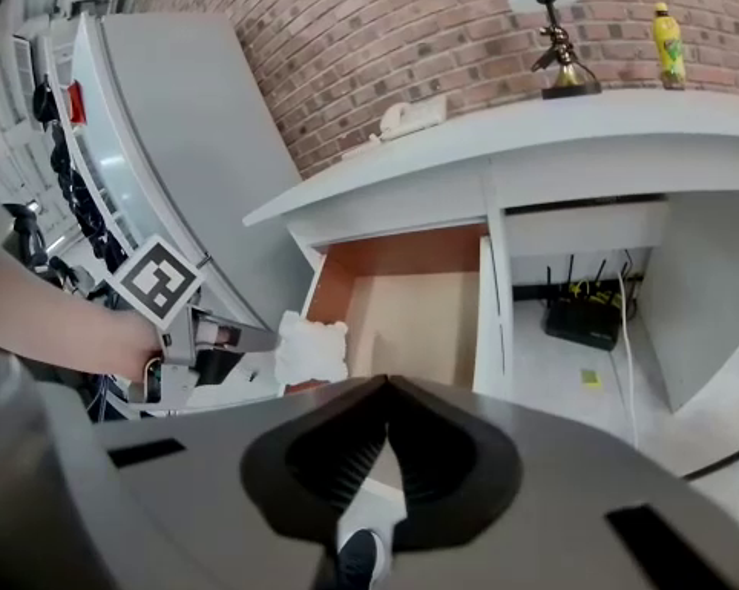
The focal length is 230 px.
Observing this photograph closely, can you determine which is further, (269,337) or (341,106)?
(341,106)

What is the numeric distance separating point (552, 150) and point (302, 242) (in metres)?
0.373

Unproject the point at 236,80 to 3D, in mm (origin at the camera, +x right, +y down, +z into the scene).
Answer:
(-489, -718, 545)

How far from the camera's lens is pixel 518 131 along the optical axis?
113mm

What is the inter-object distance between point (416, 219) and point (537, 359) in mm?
714

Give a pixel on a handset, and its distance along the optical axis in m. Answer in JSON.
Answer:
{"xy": [411, 118], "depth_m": 0.461}

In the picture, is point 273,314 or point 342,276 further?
point 273,314

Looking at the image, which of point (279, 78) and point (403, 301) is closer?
point (403, 301)

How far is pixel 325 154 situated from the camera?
796mm

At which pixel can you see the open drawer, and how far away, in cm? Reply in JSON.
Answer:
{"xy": [411, 304], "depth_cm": 39.5}

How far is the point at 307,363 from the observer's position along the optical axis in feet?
1.016

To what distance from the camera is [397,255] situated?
0.353 m

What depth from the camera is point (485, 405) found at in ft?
0.255

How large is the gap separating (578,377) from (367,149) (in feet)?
2.938

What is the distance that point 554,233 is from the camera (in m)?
0.533

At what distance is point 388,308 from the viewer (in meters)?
0.418

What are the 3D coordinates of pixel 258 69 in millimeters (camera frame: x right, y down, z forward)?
(-471, -862, 616)

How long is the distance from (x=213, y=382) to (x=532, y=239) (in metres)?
0.787

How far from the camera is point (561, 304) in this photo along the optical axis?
2.301 ft
